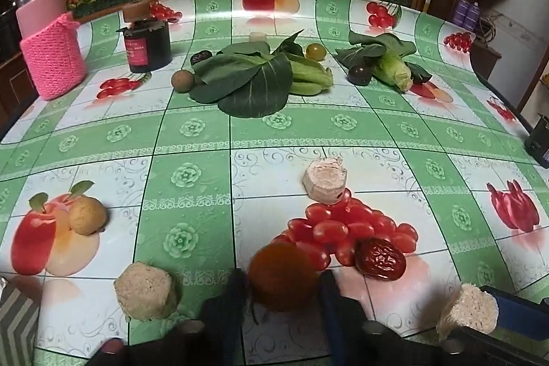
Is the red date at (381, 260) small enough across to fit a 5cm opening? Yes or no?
Yes

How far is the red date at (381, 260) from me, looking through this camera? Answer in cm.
Somewhere near 12.8cm.

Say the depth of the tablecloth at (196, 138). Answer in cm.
Its depth is about 19.0cm.

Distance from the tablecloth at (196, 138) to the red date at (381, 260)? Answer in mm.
About 153mm.

